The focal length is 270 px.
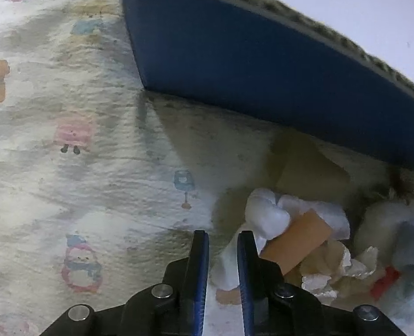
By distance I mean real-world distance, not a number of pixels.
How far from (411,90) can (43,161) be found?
144 millimetres

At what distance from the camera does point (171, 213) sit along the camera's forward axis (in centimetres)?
13.2

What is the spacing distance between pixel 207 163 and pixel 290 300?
8.2 cm

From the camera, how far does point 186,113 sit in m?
0.138

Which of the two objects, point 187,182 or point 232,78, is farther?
point 187,182

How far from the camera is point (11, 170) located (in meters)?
0.114

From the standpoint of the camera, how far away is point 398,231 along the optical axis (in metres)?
0.123

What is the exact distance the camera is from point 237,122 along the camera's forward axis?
144 millimetres

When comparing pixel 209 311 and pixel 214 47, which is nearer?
pixel 214 47

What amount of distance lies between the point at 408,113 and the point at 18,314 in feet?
0.591

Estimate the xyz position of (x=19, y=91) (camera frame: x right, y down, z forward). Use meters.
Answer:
(-0.100, -0.040, 0.117)

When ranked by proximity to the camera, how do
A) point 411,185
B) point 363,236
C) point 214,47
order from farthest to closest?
point 411,185 → point 363,236 → point 214,47

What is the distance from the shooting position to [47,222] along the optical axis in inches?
4.58

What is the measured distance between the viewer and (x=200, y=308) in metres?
0.073

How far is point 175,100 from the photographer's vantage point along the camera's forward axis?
0.450 feet

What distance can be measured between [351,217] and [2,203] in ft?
0.675

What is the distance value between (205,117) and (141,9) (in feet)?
0.322

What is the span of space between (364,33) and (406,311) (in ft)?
0.612

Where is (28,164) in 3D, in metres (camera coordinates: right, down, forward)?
(-0.090, -0.002, 0.116)

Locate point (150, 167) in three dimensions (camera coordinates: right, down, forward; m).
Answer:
(-0.027, 0.000, 0.131)

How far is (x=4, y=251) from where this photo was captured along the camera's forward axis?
0.107 meters

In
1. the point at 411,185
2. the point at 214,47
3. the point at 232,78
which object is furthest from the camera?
the point at 411,185

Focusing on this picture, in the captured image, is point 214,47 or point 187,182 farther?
point 187,182
